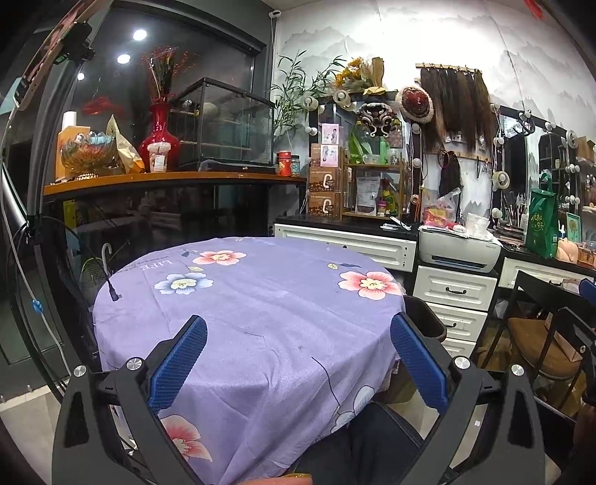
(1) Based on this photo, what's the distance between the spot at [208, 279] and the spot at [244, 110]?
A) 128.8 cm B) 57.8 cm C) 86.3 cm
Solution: A
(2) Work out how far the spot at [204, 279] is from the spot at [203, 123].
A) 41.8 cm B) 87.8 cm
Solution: B
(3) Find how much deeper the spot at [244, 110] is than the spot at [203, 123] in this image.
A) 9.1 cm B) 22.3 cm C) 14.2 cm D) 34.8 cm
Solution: D
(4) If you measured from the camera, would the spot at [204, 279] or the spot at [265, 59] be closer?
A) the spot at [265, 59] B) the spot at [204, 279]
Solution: B
